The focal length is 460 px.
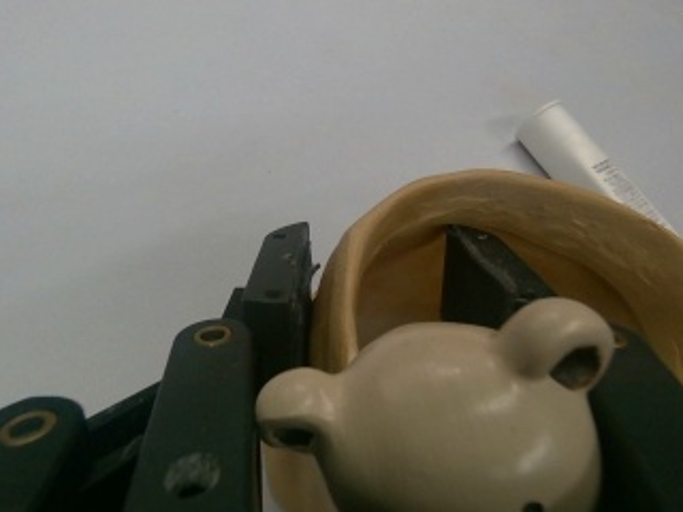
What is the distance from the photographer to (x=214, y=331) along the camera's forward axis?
79 mm

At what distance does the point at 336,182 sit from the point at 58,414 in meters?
0.152

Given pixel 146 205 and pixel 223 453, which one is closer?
pixel 223 453

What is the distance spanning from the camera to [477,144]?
23.4 cm

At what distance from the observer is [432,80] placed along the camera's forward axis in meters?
0.251

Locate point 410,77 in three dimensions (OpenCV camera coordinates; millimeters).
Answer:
(37, -95, 248)

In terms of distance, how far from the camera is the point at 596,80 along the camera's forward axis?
29.3cm

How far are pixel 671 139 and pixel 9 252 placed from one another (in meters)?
0.340

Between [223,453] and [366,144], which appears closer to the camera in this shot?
[223,453]

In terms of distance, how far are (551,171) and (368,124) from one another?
0.297 feet

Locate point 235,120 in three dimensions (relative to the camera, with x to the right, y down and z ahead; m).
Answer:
(-0.046, -0.059, 0.202)

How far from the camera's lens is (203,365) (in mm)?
69

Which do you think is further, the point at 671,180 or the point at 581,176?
the point at 671,180

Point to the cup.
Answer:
(562, 257)

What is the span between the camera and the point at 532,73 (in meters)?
0.279

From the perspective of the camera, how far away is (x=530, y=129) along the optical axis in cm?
22.3

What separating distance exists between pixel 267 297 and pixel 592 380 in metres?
0.052

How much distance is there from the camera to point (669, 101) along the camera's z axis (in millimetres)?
302
